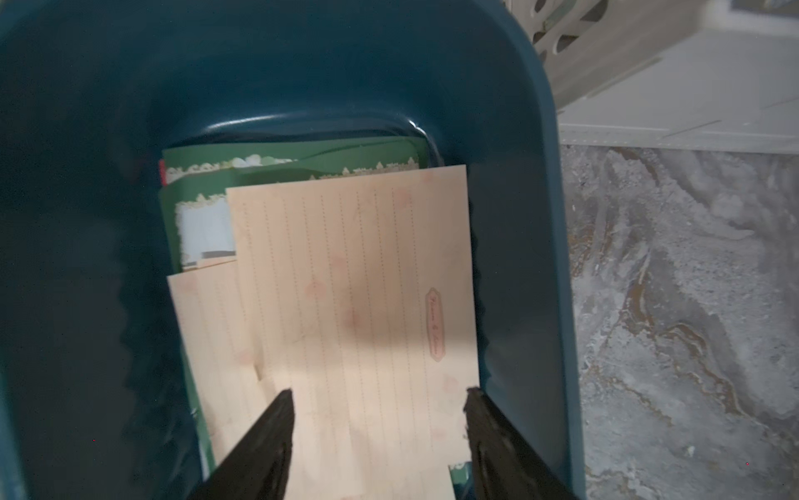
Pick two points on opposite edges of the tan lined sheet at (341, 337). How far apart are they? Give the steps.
True size ≈ 10.0 cm
Endpoints: (261, 345), (474, 325)
Size in the image = √((474 − 261)² + (345 − 325)²) = 214 px
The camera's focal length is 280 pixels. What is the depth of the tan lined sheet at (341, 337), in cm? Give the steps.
Depth = focal length × true size / size in the image = 280 × 10.0 / 214 = 13.1 cm
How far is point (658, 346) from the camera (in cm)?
17.9
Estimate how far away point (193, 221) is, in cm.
12.2
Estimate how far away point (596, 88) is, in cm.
10.0
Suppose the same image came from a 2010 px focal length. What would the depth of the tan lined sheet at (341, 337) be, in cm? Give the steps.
Depth = focal length × true size / size in the image = 2010 × 10.0 / 214 = 93.9 cm
